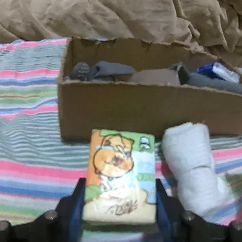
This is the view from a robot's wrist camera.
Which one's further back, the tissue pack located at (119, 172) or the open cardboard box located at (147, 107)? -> the open cardboard box
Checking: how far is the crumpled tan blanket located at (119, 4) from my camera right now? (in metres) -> 0.274 metres
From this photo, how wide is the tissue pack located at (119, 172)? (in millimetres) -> 44 millimetres
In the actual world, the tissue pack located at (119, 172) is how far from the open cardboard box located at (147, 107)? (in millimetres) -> 60 millimetres
